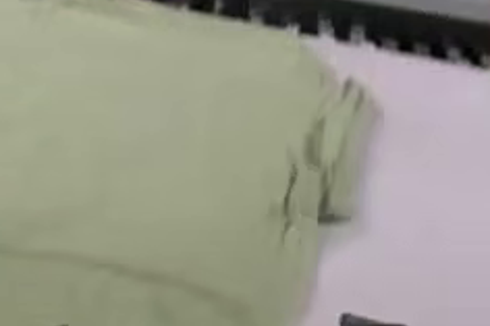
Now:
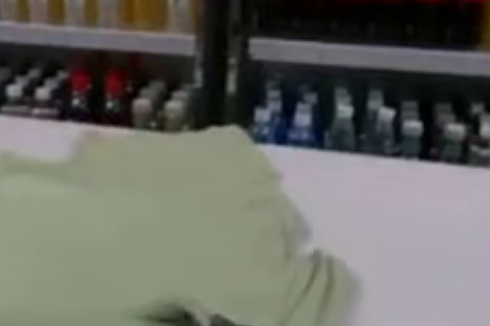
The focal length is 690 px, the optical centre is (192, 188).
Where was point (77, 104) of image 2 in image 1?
hidden
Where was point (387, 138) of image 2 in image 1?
hidden
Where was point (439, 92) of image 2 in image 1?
[419, 31]
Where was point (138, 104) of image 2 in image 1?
hidden
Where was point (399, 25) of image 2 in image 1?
out of view
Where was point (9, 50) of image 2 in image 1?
out of view
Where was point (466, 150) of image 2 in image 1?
hidden
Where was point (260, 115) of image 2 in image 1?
hidden
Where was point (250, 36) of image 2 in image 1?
out of view
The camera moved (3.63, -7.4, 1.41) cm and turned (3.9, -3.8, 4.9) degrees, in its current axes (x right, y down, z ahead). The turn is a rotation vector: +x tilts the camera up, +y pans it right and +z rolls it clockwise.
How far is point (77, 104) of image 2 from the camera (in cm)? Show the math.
Match in image 1: hidden, so can't triangulate
Depth by eye: about 145.1 cm
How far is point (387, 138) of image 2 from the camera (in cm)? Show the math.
Match in image 1: hidden, so can't triangulate
Depth by eye: about 134.8 cm
